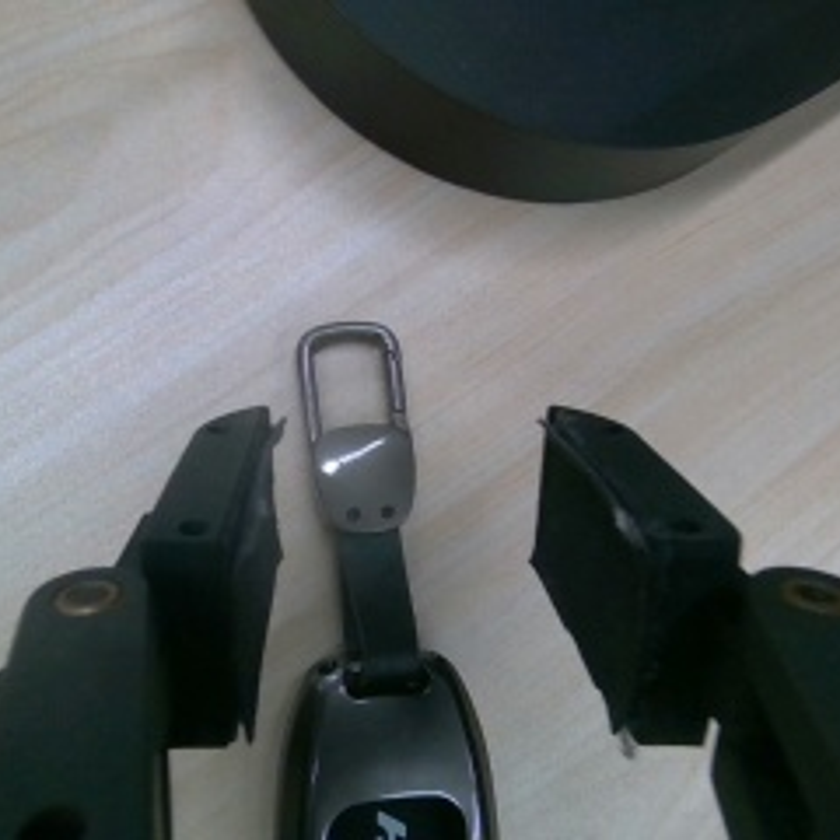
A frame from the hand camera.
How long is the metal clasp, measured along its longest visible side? ~4.3 cm.
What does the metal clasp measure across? ~2.0 cm.
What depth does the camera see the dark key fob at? ~13.1 cm.
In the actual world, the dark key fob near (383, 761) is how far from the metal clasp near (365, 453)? ~5.5 cm.
